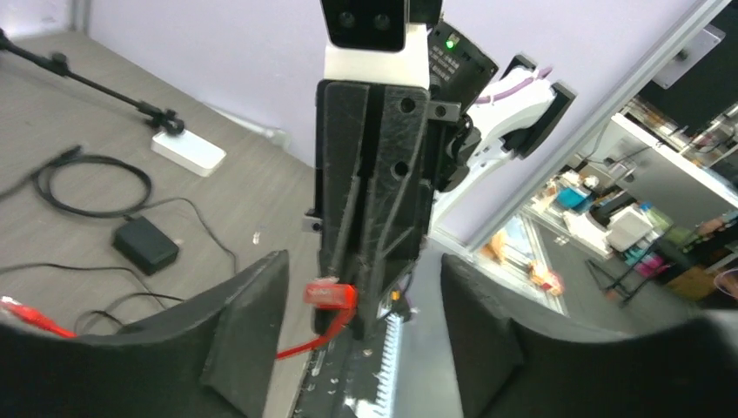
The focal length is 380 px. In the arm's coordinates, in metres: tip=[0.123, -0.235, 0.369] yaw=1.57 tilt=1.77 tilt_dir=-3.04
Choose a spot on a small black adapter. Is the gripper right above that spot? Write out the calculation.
Small black adapter: at (142, 243)
Spot straight below the gripper: (344, 281)
Error right in the picture ~ -0.150 m
Error up in the picture ~ 0.247 m
Picture right, in the arm's axes = (cos(yaw), sin(yaw)) = (cos(1.57), sin(1.57)) = (0.001, 1.000)
Picture up, in the arm's axes = (-sin(yaw), cos(yaw)) = (-1.000, 0.001)
Move = error right * picture right + error up * picture up = -0.150 * (0.001, 1.000) + 0.247 * (-1.000, 0.001) = (-0.247, -0.150) m
Target = tip + move = (0.123, -0.235) + (-0.247, -0.150) = (-0.124, -0.385) m
Distance to move = sqrt((-0.247)**2 + (-0.150)**2) = 0.289 m
Lined up (within 0.02 m)? 0.289 >= 0.02, so no
